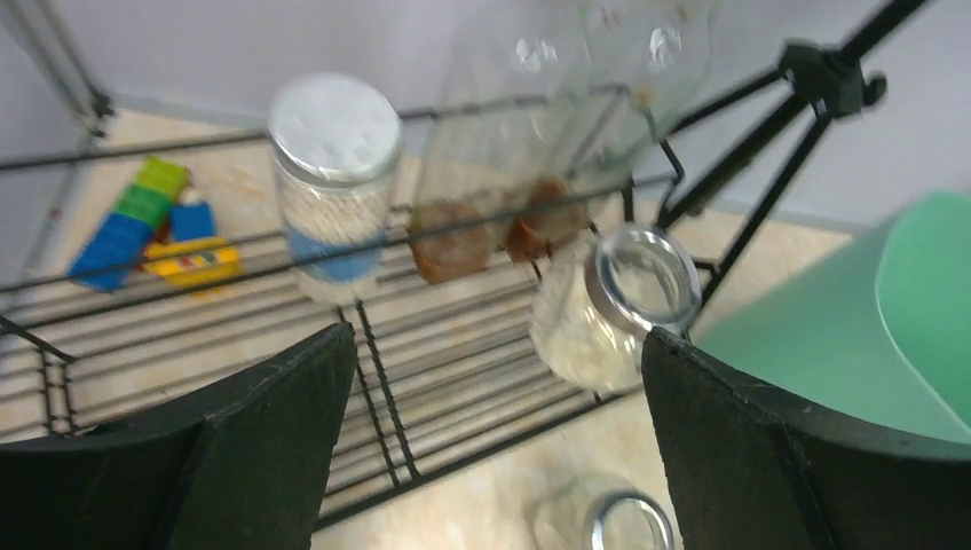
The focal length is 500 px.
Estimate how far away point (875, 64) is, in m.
0.515
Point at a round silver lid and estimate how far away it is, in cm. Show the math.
Location: (334, 123)
Edge pixels: (277, 92), (390, 161)
Size in pixels = sqrt((390 - 277)**2 + (161 - 92)**2) = 132 px
Real size ~ 5.8 cm
Distance from the camera = focal length * real size / size in pixels = 500 * 5.8 / 132 = 22.0 cm
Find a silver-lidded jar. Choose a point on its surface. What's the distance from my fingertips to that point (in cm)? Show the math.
Where the fingertips would meet: pixel (493, 339), depth ~ 14.9 cm
Silver-lidded jar: pixel (622, 287), depth ~ 28.3 cm
Forward = object depth - fingertip depth = 28.3 - 14.9 = 13.4 cm
Right of the fingertips ~ 7.4 cm
Down from the fingertips ~ -1.3 cm
Straight-line distance = sqrt(forward**2 + right**2 + down**2) = sqrt(13.4**2 + 7.4**2 + (-1.3)**2) = 15.4 cm
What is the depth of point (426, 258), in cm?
33.8
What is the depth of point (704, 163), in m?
0.651
